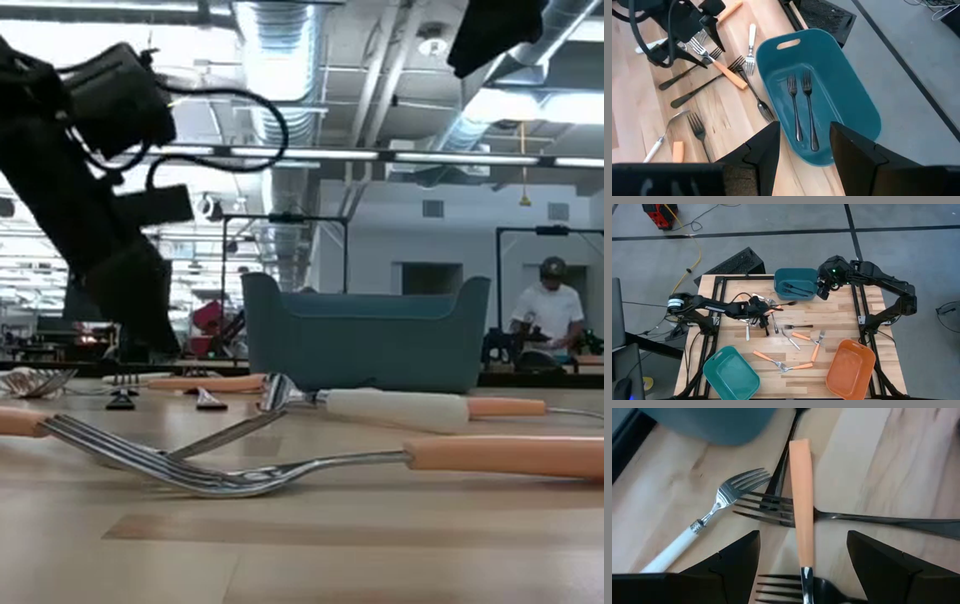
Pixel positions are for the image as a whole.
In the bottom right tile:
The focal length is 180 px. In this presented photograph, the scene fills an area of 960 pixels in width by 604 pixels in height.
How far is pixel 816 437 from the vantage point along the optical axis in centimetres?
16.9

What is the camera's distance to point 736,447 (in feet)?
0.611

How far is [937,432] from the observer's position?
14.6cm

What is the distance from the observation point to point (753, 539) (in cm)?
9.1

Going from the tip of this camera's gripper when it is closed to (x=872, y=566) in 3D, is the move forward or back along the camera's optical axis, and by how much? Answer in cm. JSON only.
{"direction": "back", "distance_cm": 3.0}

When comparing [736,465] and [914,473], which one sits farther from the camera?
[736,465]

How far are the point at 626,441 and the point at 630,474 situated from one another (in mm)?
40

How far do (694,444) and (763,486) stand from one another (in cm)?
10.7

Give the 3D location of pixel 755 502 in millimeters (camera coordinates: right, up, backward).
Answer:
(-29, 4, -160)

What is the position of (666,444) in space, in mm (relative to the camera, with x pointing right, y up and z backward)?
(-147, 76, -210)

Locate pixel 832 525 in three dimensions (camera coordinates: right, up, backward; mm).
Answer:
(36, -14, -141)

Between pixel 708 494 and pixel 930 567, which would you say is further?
pixel 708 494

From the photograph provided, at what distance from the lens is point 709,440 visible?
171 millimetres

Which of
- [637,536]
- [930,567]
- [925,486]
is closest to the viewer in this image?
[930,567]

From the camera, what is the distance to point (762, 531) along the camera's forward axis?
151 millimetres

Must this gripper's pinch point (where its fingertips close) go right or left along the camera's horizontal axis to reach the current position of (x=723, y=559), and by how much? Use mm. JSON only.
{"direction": "left", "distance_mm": 35}

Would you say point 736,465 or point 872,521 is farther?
point 736,465

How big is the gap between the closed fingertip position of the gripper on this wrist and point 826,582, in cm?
4.4

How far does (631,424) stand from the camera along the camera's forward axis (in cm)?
20.9

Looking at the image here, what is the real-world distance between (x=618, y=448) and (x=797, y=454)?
21.4cm

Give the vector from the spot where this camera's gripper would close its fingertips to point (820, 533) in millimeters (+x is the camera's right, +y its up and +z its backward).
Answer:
(16, -1, -31)

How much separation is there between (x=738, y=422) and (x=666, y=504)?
0.114 meters

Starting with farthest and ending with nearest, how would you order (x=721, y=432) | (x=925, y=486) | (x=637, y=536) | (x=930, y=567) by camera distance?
(x=637, y=536), (x=721, y=432), (x=925, y=486), (x=930, y=567)

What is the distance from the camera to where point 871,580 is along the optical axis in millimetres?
81

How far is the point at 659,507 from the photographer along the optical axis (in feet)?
0.603

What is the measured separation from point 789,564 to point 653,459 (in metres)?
0.202

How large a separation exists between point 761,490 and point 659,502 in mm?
116
